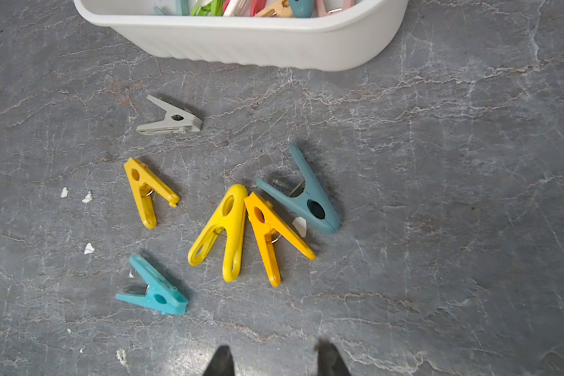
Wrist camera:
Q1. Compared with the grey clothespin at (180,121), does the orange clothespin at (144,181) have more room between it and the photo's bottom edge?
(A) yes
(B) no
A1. B

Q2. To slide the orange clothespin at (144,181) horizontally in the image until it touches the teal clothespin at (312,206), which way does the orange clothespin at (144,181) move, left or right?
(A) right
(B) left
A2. A

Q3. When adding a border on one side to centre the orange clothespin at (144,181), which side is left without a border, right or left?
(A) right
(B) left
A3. A

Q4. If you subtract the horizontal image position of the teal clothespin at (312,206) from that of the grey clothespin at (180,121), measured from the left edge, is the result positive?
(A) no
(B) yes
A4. A

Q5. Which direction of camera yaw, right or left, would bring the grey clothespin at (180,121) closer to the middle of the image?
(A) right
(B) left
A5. B

